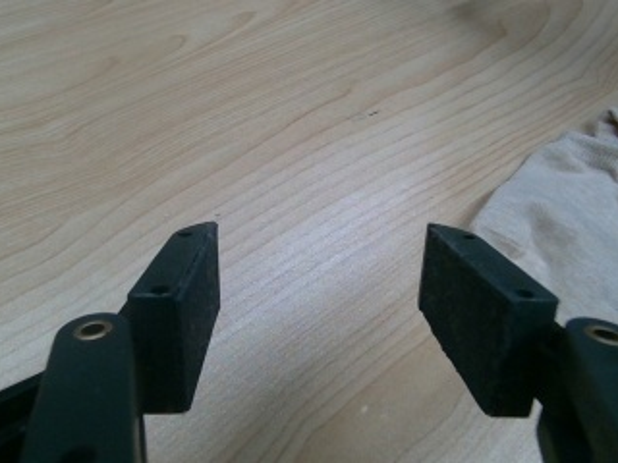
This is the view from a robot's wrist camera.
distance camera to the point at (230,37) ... 0.248m
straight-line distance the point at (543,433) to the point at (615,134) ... 0.218m
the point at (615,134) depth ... 0.229m
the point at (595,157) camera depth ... 0.215m
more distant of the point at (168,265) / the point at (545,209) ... The point at (545,209)
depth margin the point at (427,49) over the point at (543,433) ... 0.191m
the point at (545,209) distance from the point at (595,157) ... 0.051m
